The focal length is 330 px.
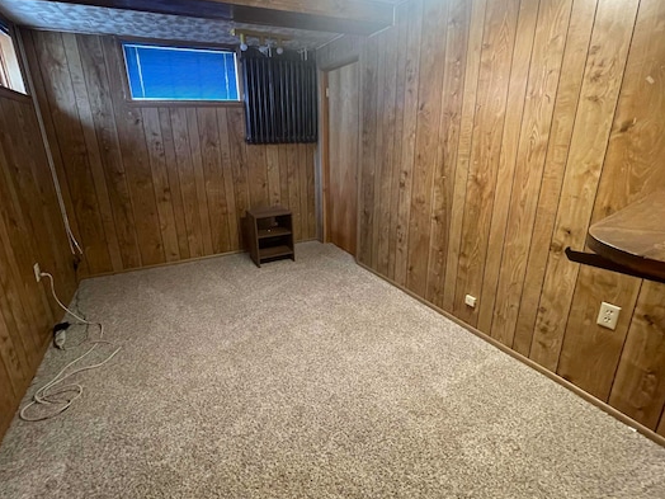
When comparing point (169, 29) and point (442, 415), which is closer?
point (442, 415)

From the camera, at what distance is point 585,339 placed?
1636 millimetres

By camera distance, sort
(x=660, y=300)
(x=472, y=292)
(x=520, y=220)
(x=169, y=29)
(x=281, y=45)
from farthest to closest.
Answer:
1. (x=281, y=45)
2. (x=169, y=29)
3. (x=472, y=292)
4. (x=520, y=220)
5. (x=660, y=300)

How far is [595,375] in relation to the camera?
1633 millimetres

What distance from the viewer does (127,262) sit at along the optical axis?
10.3ft

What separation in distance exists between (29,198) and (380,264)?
2.63m

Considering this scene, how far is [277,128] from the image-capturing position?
3408 mm

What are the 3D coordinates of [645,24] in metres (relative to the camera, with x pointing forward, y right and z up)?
(1.24, 1.16, 0.84)

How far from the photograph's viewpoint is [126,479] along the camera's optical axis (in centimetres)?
127

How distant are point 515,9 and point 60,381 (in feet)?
10.0

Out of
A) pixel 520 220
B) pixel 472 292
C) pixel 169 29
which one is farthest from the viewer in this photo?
pixel 169 29

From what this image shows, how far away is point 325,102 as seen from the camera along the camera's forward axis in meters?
3.45

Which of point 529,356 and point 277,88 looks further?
point 277,88

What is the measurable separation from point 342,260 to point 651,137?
2.47 metres

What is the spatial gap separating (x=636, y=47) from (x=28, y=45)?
3.81 m

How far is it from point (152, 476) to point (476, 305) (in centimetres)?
189

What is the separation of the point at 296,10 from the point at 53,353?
2580 mm

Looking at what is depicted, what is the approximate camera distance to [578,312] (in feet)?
5.38

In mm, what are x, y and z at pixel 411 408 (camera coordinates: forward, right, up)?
(1615, 369, -745)

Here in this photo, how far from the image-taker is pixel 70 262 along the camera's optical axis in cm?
276

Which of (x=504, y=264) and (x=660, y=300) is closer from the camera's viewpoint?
(x=660, y=300)

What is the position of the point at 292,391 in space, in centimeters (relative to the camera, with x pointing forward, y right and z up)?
(170, -21, -72)

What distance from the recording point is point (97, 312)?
2.42 metres
